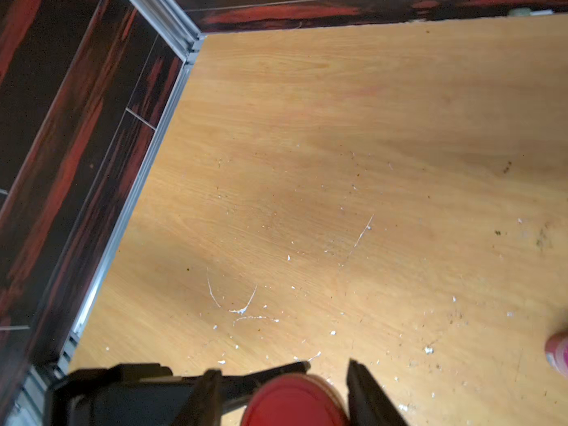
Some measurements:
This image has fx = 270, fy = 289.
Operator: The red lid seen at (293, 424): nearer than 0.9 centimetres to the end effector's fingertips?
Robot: nope
